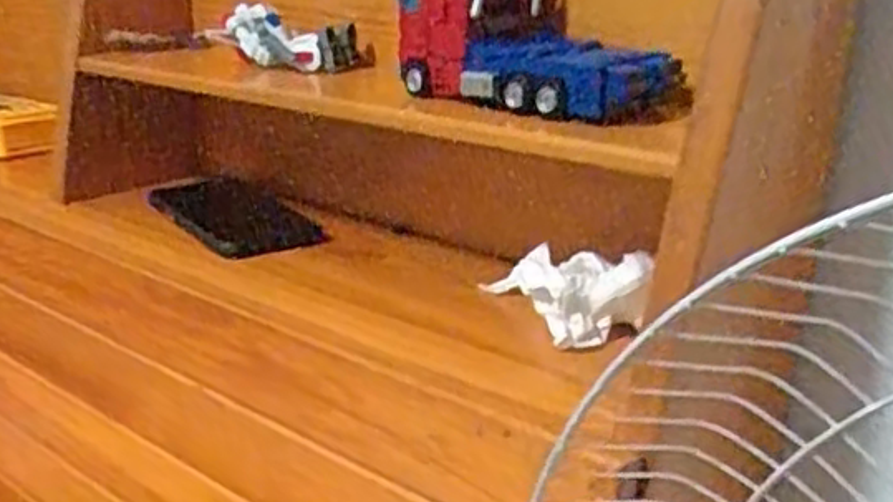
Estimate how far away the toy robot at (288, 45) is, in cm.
65.7
